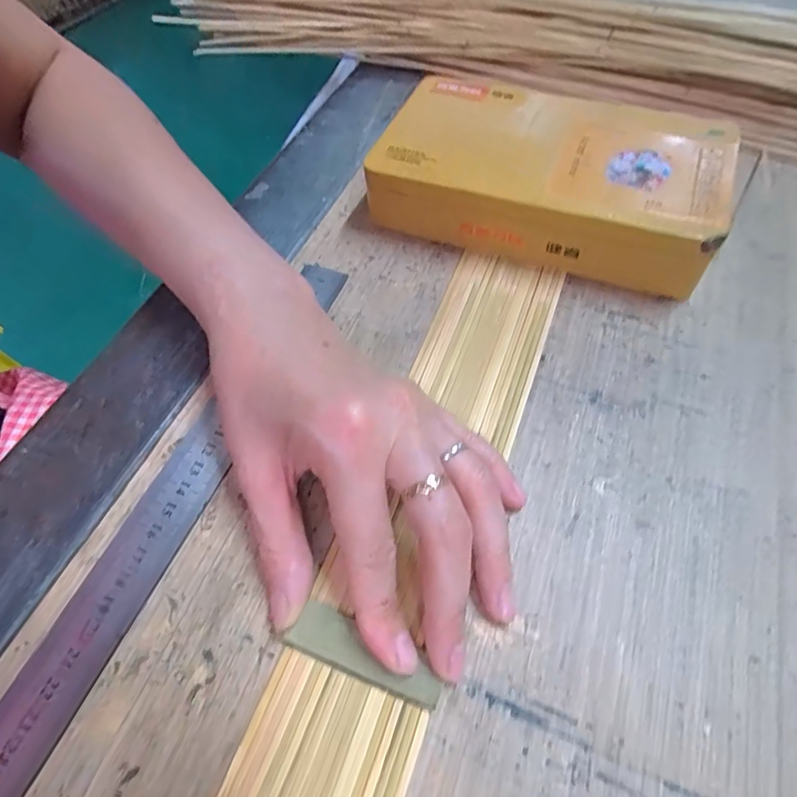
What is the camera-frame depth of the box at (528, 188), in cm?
28.7
